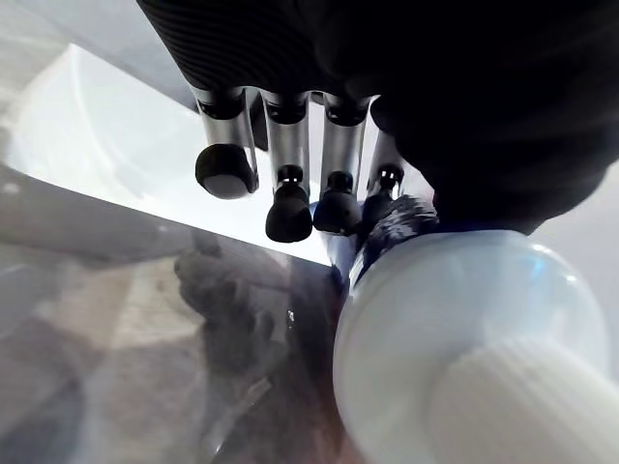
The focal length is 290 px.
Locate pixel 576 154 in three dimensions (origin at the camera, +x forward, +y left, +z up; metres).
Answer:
(0.059, -0.052, 0.018)

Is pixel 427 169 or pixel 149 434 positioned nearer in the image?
pixel 427 169

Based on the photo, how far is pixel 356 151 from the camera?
0.143 meters

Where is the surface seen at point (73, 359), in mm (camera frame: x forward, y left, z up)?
(124, 104, -50)

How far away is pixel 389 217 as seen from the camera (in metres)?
0.136

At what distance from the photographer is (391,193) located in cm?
15.7

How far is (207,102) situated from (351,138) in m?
0.062

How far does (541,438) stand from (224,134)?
127 mm

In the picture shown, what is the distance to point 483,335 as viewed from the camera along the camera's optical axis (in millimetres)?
78

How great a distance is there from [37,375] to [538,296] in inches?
6.91

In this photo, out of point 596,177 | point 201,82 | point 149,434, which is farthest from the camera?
point 149,434

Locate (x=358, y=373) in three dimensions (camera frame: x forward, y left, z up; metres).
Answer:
(0.083, -0.011, -0.038)

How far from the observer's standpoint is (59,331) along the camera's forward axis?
0.128 meters

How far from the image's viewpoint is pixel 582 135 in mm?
56

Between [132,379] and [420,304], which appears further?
[132,379]

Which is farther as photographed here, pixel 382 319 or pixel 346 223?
pixel 346 223

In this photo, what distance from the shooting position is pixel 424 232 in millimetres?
97

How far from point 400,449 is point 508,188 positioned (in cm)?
7.4

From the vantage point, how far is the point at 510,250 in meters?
0.077

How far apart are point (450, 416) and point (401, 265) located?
0.038m

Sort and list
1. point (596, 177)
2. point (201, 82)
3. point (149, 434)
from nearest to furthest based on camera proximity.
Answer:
1. point (596, 177)
2. point (201, 82)
3. point (149, 434)

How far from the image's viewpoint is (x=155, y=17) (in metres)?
0.072
